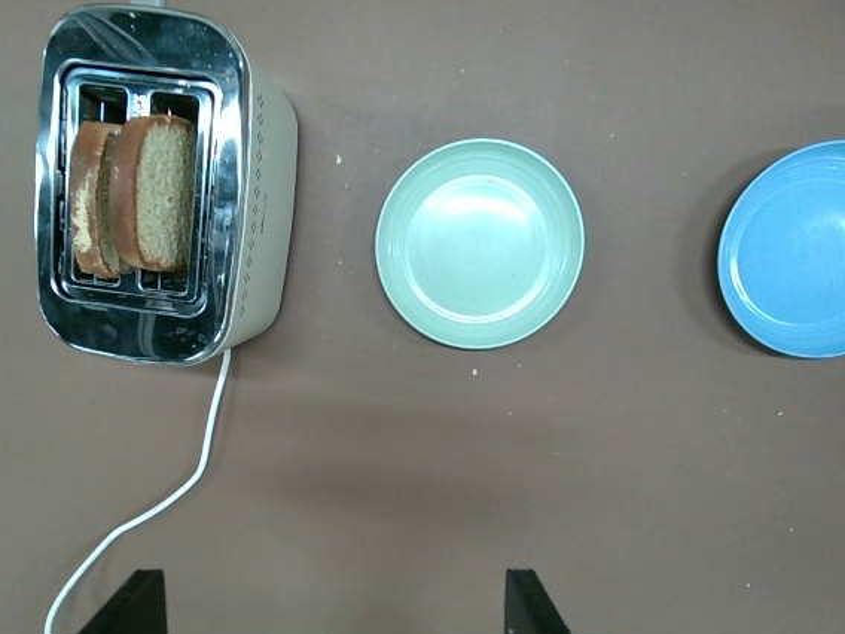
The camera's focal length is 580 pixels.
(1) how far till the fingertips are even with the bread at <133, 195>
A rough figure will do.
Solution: 218 millimeters
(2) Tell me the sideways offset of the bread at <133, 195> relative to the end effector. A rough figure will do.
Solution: left by 145 millimeters
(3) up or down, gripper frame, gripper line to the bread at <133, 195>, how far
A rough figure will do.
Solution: up by 152 millimeters
